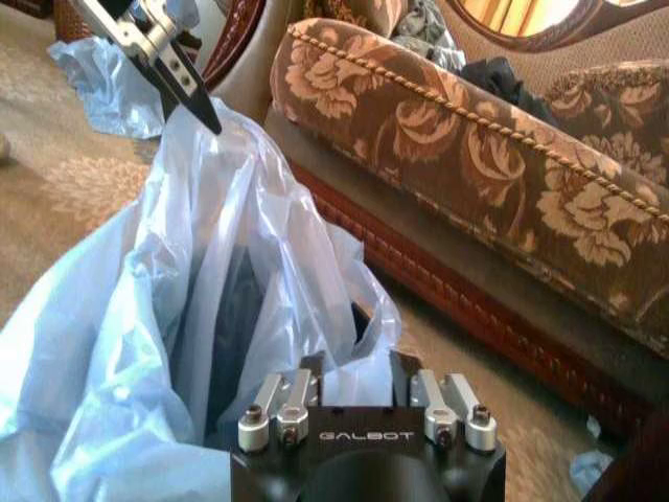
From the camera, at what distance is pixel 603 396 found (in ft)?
2.640

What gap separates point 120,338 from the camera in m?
0.178

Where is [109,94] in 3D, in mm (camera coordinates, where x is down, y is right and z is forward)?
(-408, -757, 1118)

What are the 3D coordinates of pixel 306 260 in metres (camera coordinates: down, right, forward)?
(0.002, -0.027, 0.302)

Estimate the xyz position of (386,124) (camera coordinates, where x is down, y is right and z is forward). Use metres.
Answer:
(-0.227, 0.110, 0.771)

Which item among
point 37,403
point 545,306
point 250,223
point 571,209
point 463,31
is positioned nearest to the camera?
point 37,403

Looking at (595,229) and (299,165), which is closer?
(595,229)

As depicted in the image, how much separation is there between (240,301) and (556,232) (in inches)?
25.90

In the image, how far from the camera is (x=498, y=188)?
2.350 ft

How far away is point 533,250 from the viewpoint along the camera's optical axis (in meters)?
0.706

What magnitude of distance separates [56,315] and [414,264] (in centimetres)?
78.0

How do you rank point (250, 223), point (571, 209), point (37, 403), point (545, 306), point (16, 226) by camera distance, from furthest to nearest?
point (545, 306) → point (571, 209) → point (16, 226) → point (250, 223) → point (37, 403)

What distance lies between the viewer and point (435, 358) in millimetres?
864

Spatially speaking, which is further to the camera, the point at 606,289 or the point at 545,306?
the point at 545,306

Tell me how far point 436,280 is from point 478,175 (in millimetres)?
234

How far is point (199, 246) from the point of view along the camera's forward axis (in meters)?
0.278

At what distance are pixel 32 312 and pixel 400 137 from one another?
0.696 metres

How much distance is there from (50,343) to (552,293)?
0.895m

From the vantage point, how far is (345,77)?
2.572ft

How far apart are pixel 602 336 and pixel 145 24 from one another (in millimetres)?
956

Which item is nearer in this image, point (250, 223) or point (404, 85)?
point (250, 223)

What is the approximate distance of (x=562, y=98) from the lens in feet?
3.968

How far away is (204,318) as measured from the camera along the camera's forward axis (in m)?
0.265
